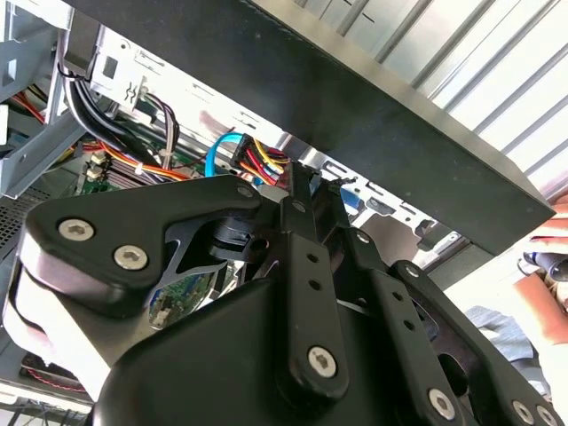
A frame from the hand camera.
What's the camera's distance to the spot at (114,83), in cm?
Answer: 25.9 cm
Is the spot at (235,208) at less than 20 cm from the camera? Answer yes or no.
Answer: yes
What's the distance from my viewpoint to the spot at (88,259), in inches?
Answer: 2.6 in
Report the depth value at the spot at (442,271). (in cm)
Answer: 20.0 cm
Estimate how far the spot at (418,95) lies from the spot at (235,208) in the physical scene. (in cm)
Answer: 12.1 cm
